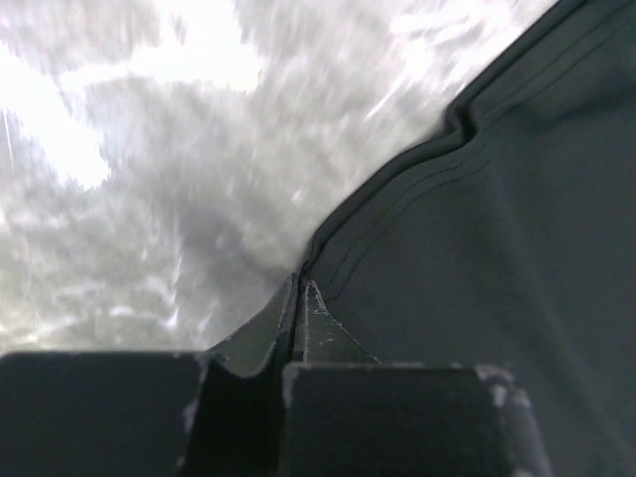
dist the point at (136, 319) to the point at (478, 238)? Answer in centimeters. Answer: 15.1 centimeters
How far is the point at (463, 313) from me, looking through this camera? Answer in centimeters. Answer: 19.2 centimeters
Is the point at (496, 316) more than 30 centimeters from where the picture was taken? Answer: No
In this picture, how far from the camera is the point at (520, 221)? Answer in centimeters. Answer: 18.7 centimeters
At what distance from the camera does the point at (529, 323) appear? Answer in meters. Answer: 0.209 meters
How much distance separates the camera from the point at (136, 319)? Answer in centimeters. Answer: 14.7 centimeters
